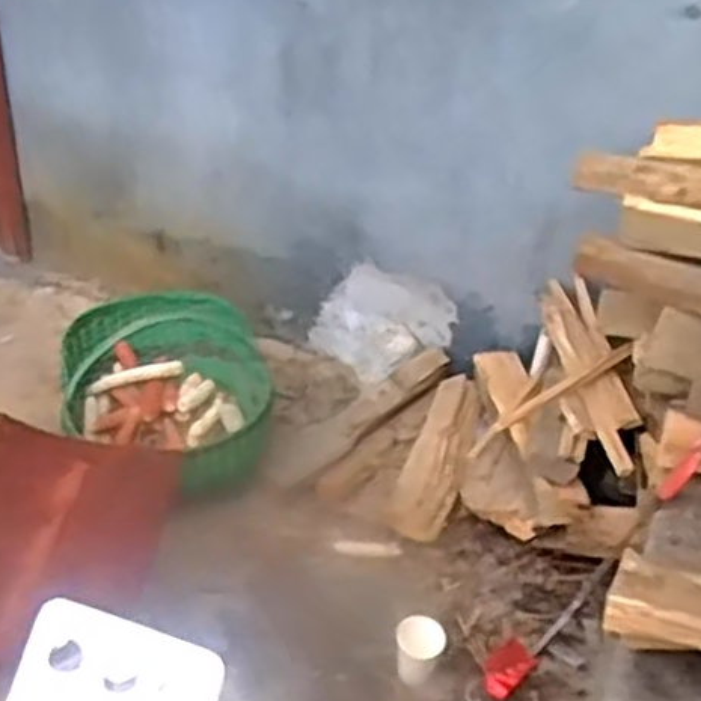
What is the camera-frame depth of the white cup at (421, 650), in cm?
153.9
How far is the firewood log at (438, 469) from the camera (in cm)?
181.0
